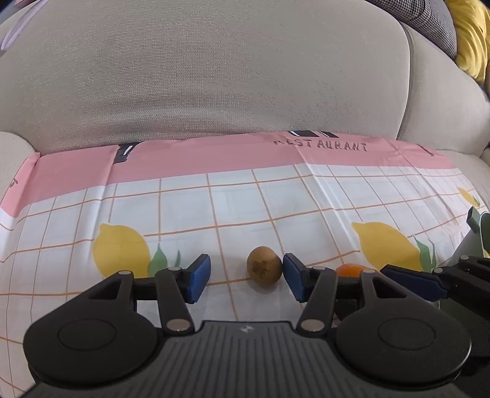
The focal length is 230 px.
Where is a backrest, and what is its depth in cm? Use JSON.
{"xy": [214, 77], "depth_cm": 28.7}
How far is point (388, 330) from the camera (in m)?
0.048
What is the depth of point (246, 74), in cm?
29.5
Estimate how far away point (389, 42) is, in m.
0.307
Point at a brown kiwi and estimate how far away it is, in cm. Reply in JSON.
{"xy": [264, 270], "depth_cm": 15.0}
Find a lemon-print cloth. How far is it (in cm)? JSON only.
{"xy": [232, 202], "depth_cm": 21.8}
